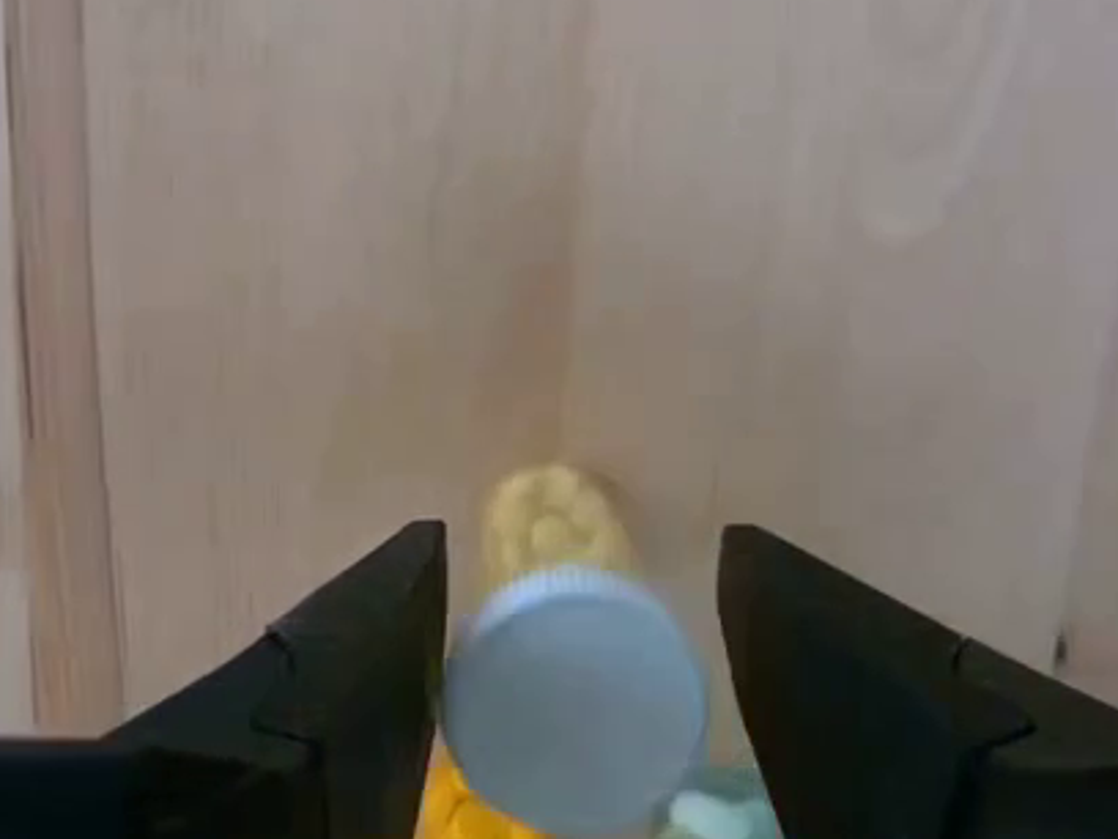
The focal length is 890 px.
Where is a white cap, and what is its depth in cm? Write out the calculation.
Position in the image: (576, 684)
Endpoints: (469, 623), (680, 781)
Size in pixels = √((680 - 469)² + (781 - 623)²) = 264 px
Physical size ≈ 2.6 cm
Distance = focal length · physical size / size in pixels = 890 · 2.6 / 264 = 8.8 cm
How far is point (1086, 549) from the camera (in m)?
0.15
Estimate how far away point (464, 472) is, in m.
0.14
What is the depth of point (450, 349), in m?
0.14
